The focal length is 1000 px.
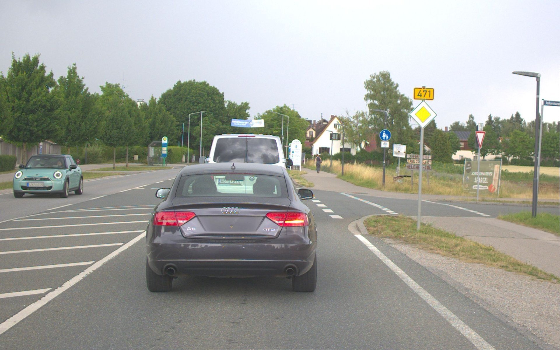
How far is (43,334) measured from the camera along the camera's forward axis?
27.5 ft

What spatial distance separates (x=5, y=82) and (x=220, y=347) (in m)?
40.1

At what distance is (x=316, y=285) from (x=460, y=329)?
1982 mm

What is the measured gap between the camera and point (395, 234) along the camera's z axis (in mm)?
18715

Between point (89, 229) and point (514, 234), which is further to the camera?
point (514, 234)

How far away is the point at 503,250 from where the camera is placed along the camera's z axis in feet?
59.5

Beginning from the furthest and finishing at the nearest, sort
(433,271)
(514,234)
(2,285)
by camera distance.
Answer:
1. (514,234)
2. (433,271)
3. (2,285)

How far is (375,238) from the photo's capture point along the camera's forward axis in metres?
18.5

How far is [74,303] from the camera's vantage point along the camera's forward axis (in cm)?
998

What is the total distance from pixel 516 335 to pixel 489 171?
43491 mm

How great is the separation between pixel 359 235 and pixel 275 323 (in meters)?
10.2

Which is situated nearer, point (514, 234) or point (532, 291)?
point (532, 291)

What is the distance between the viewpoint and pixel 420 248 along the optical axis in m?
16.8

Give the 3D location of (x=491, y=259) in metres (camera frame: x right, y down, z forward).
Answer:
(3.29, 1.34, 15.42)

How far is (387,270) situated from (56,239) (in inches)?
270

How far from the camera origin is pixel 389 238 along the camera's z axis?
60.4 feet

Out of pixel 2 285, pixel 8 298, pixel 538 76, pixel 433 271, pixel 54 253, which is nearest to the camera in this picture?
pixel 8 298

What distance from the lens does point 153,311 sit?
31.7 feet

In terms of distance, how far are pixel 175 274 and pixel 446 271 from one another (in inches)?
202

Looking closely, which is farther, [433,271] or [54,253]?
[54,253]

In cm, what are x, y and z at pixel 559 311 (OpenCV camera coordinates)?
(298, 147, 1058)

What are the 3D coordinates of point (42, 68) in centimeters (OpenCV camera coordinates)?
(-1329, -576, 5633)

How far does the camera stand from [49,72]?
56.2 meters
